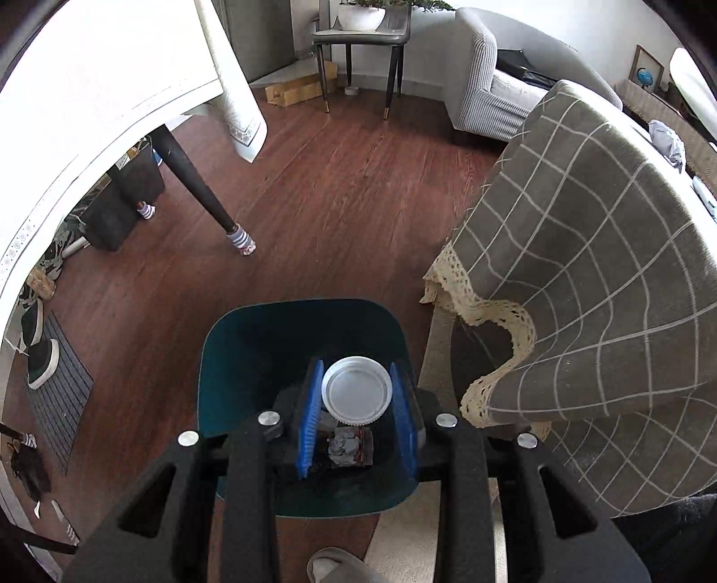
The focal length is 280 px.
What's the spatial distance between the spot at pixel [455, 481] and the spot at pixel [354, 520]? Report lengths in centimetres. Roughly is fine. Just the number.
51
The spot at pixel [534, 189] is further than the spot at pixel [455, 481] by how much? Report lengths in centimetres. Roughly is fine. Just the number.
11
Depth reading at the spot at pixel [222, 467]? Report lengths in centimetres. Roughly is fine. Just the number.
6
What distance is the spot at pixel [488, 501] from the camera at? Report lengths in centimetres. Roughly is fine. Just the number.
4
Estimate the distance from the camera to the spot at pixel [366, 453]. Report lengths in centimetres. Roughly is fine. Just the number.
42
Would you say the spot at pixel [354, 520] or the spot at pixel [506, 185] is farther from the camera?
spot at pixel [354, 520]
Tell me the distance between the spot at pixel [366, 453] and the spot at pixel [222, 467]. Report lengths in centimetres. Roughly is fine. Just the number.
43
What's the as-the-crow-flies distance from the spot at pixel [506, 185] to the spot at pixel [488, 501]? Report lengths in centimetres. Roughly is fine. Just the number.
23
